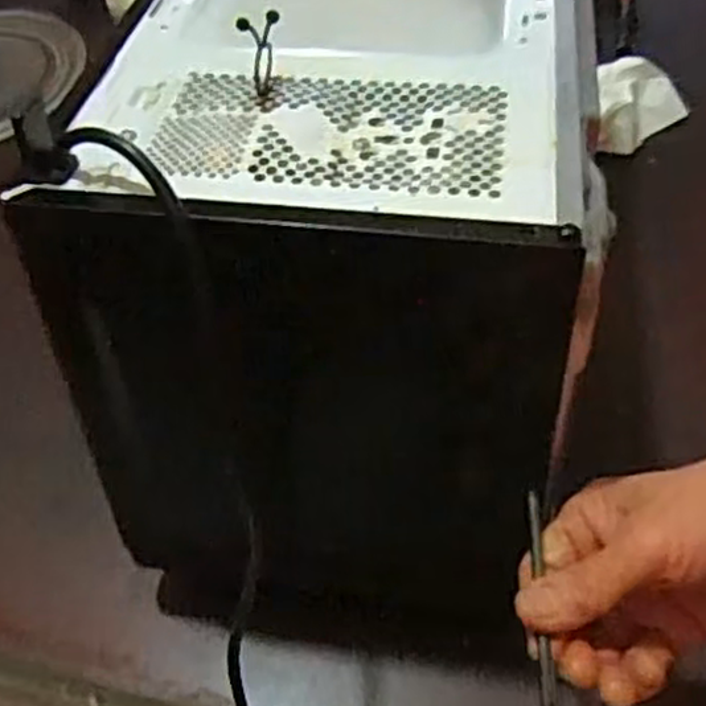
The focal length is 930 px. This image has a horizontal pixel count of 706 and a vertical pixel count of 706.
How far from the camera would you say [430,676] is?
594 mm

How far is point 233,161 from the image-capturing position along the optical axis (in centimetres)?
38.5

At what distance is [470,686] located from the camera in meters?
0.590

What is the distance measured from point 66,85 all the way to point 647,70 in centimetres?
59.1

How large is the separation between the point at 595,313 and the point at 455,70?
130mm

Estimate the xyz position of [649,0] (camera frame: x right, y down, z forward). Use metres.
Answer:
(0.312, -0.375, 0.951)

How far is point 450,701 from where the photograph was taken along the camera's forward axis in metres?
0.586

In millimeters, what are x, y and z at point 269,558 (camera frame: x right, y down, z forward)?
(-50, 117, 562)

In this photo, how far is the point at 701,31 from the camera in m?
0.909

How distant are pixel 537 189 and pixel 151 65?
0.204 meters

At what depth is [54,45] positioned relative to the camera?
0.996 meters

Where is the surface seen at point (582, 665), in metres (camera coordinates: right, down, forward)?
(0.094, 0.126, 0.404)

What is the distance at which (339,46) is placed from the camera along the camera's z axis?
0.432 m

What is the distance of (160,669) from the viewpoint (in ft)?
1.929

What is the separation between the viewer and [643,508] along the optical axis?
1.333ft

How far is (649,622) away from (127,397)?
0.271 metres
